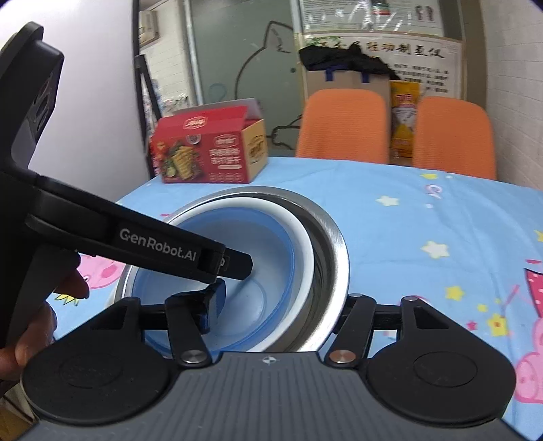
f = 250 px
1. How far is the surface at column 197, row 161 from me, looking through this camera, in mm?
Approx. 503 millimetres.
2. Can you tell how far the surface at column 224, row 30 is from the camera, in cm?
Approx. 130.9 centimetres.
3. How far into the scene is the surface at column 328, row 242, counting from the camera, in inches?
Approx. 4.7 inches.
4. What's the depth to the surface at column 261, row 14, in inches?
Approx. 46.0 inches.
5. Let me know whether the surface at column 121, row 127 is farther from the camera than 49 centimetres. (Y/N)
Y.
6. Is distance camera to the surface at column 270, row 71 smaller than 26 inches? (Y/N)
N.
